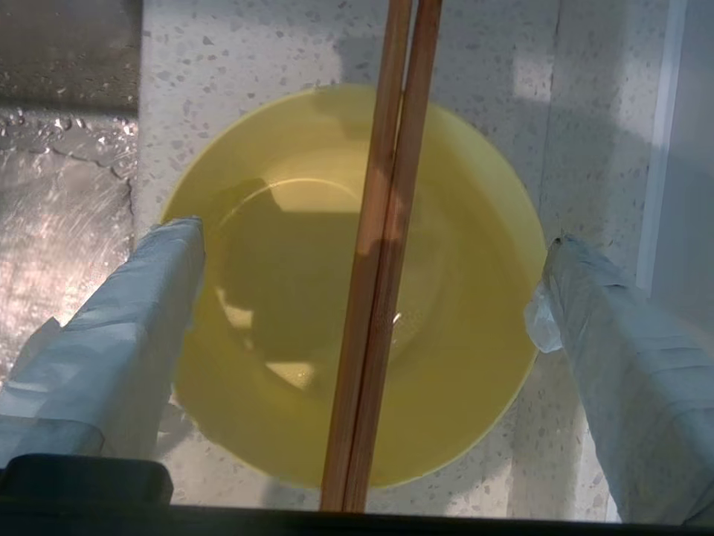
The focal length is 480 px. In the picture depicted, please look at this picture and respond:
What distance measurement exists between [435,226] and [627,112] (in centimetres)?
7.3

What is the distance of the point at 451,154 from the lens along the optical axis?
163 millimetres

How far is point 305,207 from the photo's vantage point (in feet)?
0.61

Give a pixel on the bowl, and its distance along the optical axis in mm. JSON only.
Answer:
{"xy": [477, 313], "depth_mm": 178}

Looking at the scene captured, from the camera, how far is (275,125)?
164 mm

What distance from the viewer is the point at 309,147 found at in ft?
0.58

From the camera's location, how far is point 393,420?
0.564ft

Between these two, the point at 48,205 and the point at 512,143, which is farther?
the point at 48,205

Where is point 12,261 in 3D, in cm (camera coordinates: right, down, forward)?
(-27.6, -0.5, 36.5)

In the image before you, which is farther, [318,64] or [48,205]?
[48,205]

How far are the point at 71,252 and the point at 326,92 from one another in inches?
12.21

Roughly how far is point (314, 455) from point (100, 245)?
0.30m

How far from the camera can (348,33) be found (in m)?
0.18

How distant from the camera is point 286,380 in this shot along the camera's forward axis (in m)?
0.18

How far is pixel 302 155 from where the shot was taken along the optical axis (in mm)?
179

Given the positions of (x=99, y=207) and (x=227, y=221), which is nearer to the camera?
(x=227, y=221)

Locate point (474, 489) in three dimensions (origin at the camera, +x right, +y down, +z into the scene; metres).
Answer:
(0.048, 0.091, 0.200)

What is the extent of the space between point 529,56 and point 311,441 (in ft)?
0.55
